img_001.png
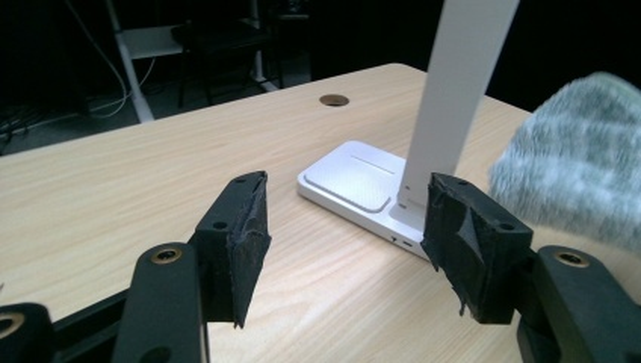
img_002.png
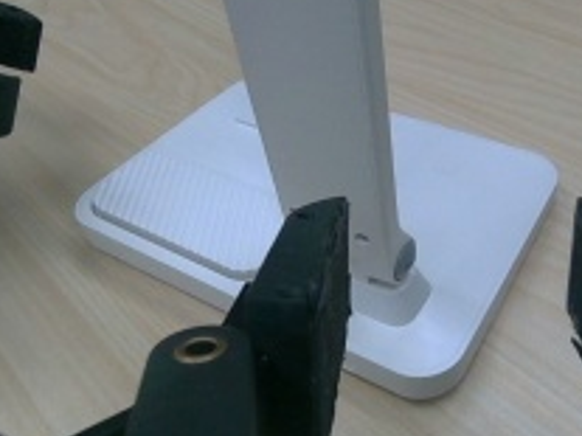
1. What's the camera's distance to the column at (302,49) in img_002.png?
Maybe 14.1cm.
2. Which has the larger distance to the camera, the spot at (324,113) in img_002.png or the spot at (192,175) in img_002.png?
the spot at (192,175) in img_002.png
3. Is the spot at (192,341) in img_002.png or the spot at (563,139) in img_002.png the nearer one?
Pretty sure it's the spot at (192,341) in img_002.png.
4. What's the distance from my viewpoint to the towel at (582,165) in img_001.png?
Estimated at 20.3cm.
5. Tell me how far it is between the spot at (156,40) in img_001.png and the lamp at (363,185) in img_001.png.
Approximately 177.4cm.
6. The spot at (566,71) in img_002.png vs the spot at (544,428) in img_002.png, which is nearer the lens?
It's the spot at (544,428) in img_002.png.
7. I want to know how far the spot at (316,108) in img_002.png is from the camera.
Estimated at 15.1cm.
